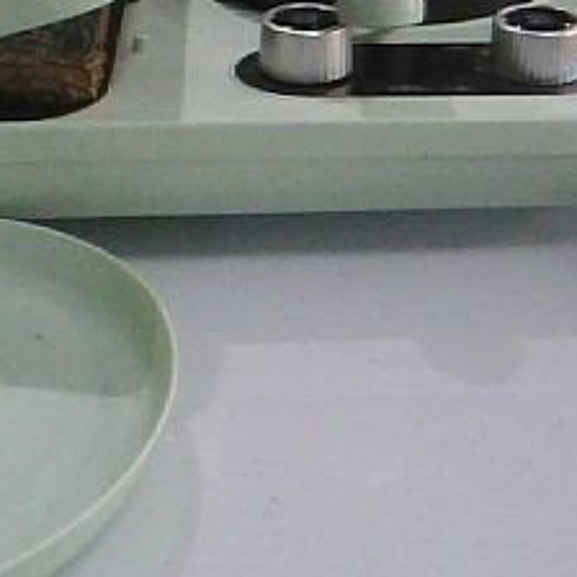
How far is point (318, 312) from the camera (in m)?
0.430
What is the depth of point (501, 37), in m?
0.452
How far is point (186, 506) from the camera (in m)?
0.344
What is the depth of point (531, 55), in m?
0.444
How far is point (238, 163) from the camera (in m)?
0.428
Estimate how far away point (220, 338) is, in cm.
41.6
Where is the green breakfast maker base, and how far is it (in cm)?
(191, 124), 42.7 cm
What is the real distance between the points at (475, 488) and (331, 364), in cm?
6.9
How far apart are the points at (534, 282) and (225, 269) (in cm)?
11.0
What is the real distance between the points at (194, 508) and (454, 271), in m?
0.148
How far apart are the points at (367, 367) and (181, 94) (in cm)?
11.8
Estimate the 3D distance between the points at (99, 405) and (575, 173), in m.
0.179
